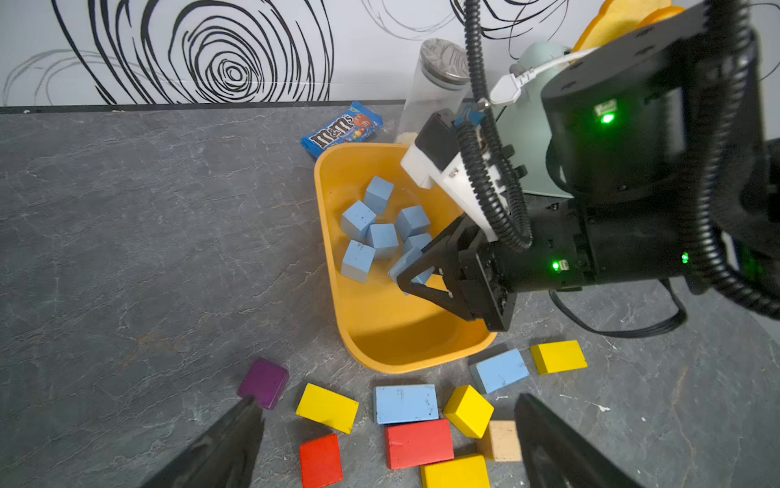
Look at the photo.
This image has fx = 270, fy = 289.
(1) Under the rule 'ignore the blue candy packet at pixel 358,123 unless it is the farther of it and the red block at pixel 418,443 from the lens', is the blue candy packet at pixel 358,123 ignored?
Solution: no
(2) Scanning this photo from top to bottom, which of the blue candy packet at pixel 358,123 or the red block at pixel 418,443 do you reach last?
Solution: the red block
